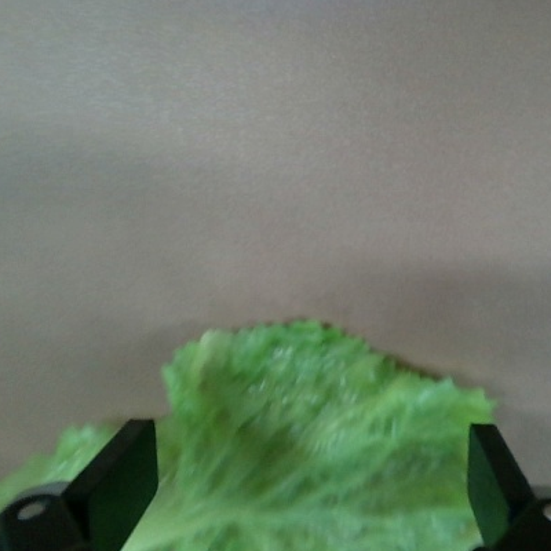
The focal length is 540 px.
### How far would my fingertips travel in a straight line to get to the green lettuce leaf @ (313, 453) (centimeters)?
0.5 centimeters.

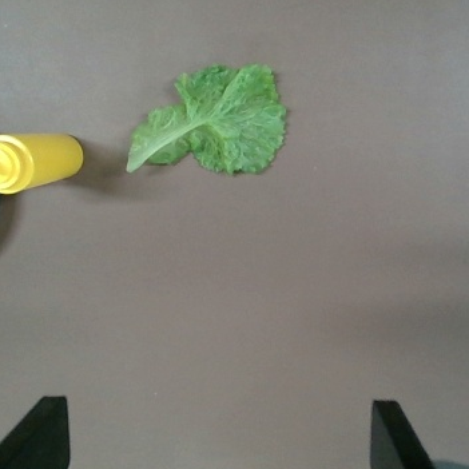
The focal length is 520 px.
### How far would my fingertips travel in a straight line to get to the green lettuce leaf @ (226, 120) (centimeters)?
39.7 centimeters.

